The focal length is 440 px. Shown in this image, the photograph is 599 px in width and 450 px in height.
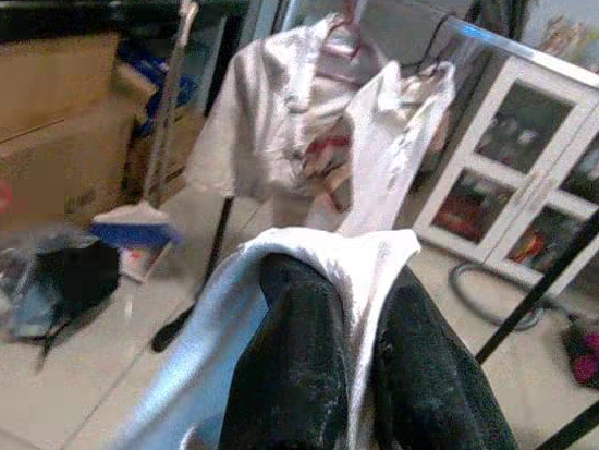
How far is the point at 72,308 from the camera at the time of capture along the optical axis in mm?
946

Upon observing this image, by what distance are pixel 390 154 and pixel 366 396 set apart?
0.785 metres

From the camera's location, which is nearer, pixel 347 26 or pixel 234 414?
pixel 234 414

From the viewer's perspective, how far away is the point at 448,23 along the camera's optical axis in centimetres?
71.0

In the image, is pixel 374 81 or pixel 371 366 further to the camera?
pixel 374 81

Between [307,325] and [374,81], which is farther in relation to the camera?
[374,81]

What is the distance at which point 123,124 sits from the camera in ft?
3.761

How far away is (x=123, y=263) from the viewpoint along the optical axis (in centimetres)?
119.2

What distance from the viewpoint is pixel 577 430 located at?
2.477 feet

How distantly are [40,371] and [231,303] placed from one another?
1013mm

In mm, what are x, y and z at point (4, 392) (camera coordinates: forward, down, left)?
(876, 333, 585)

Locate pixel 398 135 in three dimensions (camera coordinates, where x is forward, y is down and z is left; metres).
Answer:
(0.804, -0.165, -0.182)

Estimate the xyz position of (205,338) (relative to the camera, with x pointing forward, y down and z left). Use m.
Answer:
(0.115, 0.030, 0.025)

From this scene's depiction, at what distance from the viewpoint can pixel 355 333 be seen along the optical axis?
0.072 m

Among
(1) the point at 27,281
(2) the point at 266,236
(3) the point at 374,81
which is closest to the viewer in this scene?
(2) the point at 266,236

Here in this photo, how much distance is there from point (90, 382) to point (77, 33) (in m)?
0.744

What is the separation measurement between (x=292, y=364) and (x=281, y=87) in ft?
2.529

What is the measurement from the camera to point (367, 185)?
0.835m

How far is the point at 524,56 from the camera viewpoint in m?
0.705

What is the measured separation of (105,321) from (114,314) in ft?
0.101

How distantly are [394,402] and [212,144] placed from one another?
32.34 inches

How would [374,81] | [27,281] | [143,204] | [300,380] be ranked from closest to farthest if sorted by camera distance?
1. [300,380]
2. [374,81]
3. [27,281]
4. [143,204]

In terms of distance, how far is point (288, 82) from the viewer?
2.570 feet
